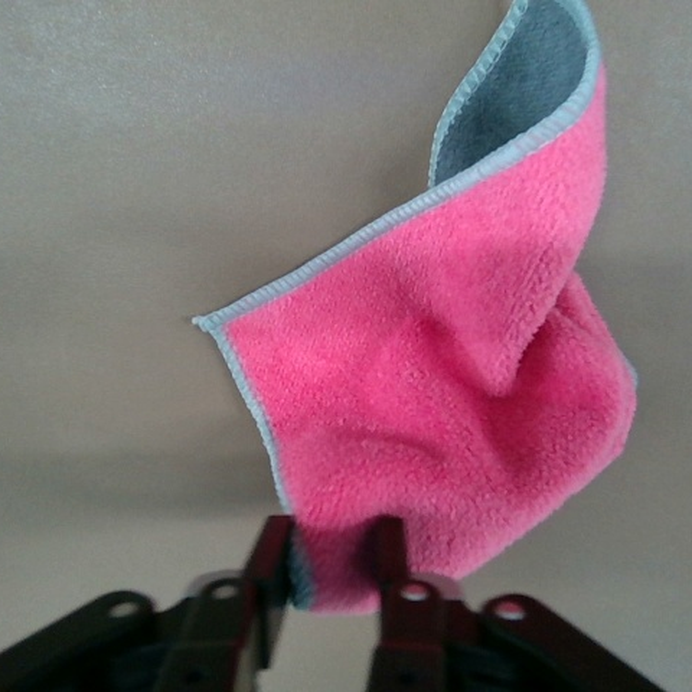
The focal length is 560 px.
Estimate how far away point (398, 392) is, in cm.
18.3
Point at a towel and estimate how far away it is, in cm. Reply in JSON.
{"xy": [434, 378], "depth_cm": 18.5}
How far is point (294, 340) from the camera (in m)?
0.202
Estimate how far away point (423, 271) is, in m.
0.189
